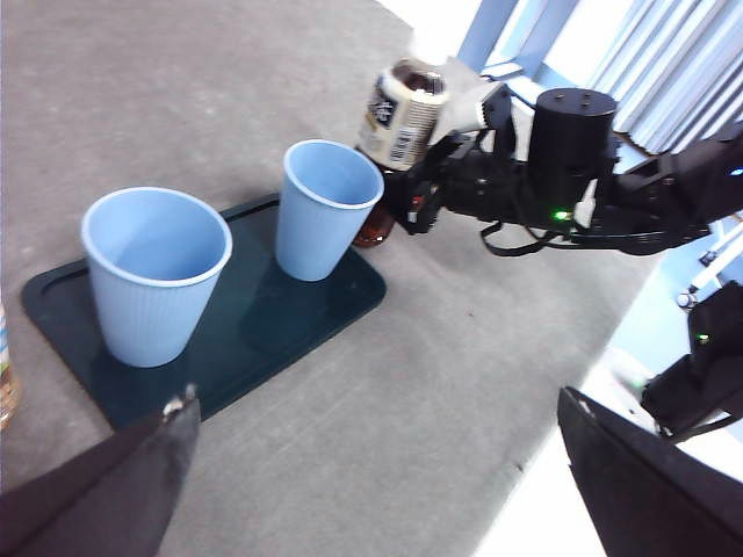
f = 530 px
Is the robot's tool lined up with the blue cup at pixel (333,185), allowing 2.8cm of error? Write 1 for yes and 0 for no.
0
